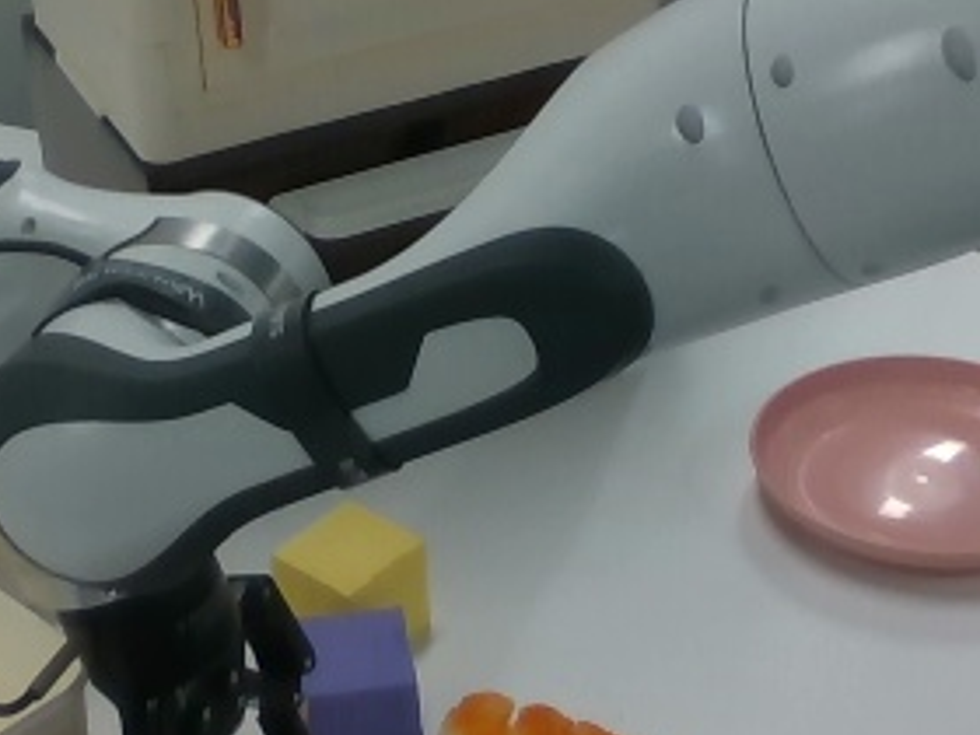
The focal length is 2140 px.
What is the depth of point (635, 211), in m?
0.664
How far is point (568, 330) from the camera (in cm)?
66.8
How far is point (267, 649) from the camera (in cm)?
101.9
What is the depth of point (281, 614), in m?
0.997
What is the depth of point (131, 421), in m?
0.721
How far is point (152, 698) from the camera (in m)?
0.912
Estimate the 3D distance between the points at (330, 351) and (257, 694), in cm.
32.0
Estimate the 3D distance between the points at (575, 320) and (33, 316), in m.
0.251
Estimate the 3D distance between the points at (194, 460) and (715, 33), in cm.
22.0
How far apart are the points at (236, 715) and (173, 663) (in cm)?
7.2
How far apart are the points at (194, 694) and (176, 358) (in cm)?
26.2
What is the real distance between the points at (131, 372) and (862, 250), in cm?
24.2
